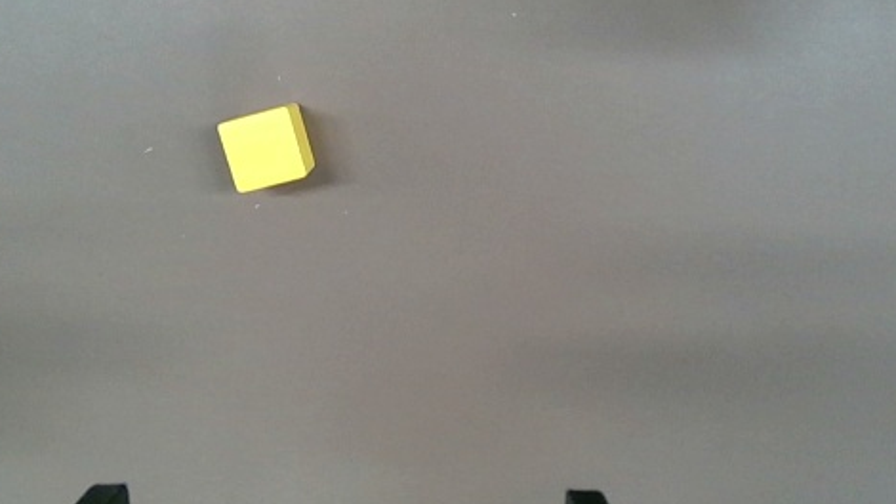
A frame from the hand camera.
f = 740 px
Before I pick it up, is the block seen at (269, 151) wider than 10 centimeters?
no
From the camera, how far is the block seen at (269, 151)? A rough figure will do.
approx. 50 centimeters
